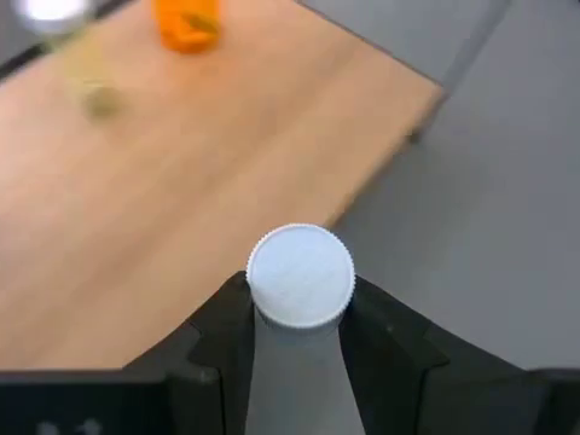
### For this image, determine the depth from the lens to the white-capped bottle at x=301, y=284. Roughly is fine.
About 9 centimeters.

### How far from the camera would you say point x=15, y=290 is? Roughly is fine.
That's 16 centimeters.

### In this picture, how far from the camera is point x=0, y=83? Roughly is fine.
That's 20 centimeters.

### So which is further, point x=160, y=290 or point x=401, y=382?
Point x=160, y=290, it's more distant.

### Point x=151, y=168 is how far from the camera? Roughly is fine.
I'd say 19 centimeters.

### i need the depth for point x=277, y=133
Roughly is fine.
It's roughly 21 centimeters from the lens.

